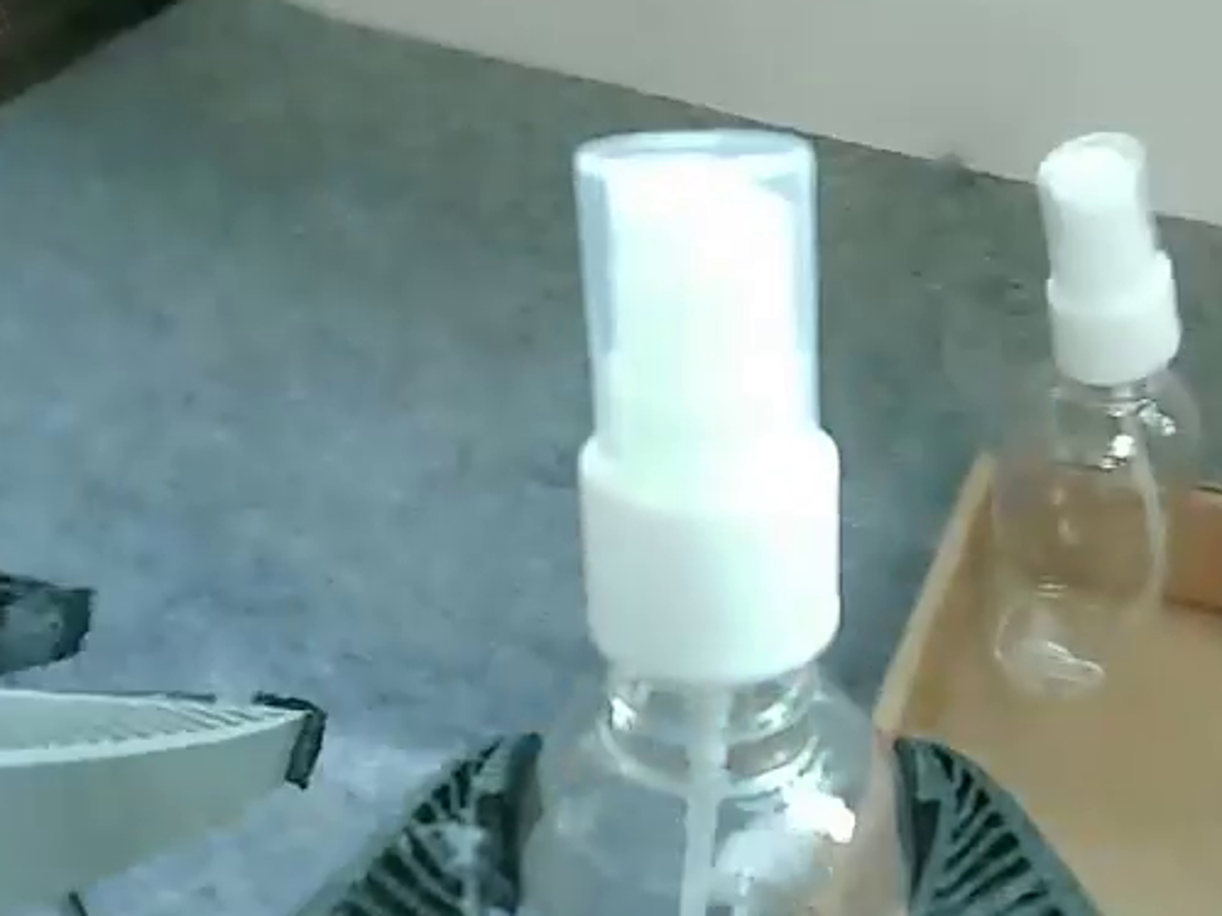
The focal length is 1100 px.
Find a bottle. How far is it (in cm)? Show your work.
Location: (1098, 456)
Endpoints: (1017, 406), (1198, 433)
Span in pixels = √((1198 - 1017)² + (433 - 406)²) = 183 px
True span ≈ 3.7 cm
Distance from the camera = focal length · true span / span in pixels = 1100 · 3.7 / 183 = 22.2 cm
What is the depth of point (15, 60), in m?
0.583
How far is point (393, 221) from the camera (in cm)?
45.6
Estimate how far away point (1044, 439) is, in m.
0.236
